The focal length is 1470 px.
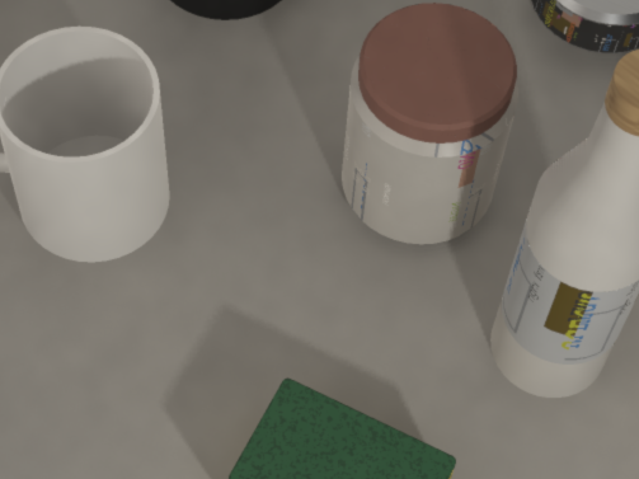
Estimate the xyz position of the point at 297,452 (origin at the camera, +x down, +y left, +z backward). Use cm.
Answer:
(9.9, 1.0, -68.4)

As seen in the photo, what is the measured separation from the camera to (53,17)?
33.65 inches

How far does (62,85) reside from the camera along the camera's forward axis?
765 mm

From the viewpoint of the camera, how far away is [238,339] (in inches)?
29.74

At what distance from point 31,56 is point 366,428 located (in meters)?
0.248

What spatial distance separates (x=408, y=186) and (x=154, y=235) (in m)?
0.144

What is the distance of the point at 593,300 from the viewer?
65.3cm

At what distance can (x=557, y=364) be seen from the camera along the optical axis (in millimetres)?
712

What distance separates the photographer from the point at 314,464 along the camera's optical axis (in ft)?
2.236

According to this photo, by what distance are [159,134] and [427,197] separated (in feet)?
0.452

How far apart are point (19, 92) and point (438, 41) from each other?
212 mm

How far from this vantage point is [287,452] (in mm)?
684

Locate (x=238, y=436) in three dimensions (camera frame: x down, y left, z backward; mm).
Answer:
(98, 40, -729)

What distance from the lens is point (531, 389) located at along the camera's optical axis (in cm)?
74.2

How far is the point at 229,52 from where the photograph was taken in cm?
84.7

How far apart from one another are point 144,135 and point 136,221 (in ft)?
0.222

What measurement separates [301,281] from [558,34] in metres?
0.220

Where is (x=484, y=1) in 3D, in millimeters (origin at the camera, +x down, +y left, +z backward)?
(-141, -98, -873)
